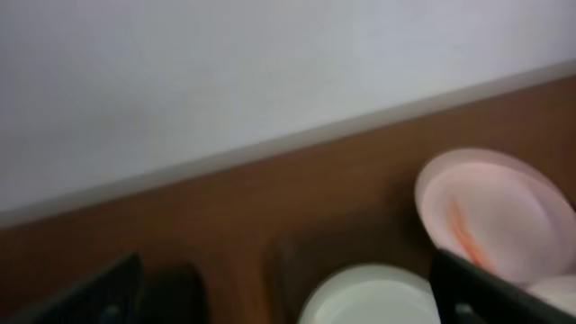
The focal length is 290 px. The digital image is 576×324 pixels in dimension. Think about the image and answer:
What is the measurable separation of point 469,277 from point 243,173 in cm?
47.0

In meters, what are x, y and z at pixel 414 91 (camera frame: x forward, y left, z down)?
(0.569, -0.244, -0.139)

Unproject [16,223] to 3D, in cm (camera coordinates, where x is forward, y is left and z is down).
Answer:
(52.1, 49.1, 11.0)

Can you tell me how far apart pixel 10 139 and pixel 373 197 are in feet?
1.847

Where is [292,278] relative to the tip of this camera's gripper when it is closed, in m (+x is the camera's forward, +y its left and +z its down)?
(0.290, -0.004, 0.119)

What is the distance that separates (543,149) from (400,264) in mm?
326

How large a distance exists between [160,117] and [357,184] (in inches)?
13.35

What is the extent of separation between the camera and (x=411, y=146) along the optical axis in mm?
518

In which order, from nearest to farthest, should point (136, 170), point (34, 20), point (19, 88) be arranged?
point (34, 20) < point (19, 88) < point (136, 170)

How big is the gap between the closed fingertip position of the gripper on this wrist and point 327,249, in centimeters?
32.7

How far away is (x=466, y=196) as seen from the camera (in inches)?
16.35

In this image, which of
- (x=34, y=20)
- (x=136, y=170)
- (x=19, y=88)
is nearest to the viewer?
(x=34, y=20)

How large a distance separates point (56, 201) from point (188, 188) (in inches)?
10.10

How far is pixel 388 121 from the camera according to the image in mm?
576

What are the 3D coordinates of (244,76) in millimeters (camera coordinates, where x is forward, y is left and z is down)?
(461, 71, -137)

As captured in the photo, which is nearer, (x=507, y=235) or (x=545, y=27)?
(x=507, y=235)

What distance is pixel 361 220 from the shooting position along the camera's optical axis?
430mm

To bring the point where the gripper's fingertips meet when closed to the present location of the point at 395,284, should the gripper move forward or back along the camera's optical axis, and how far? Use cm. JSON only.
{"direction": "forward", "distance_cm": 26.4}

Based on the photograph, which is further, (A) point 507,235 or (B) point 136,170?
(B) point 136,170

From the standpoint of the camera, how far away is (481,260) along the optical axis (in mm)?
365

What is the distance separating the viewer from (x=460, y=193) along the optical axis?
0.416 m

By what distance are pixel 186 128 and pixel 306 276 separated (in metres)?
0.312

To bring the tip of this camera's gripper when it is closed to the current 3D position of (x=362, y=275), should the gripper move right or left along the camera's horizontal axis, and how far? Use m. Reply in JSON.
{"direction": "right", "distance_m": 0.093}

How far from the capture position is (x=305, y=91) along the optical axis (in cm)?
50.7

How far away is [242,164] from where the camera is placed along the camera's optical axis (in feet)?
1.786

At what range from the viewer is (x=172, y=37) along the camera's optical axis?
1.299ft
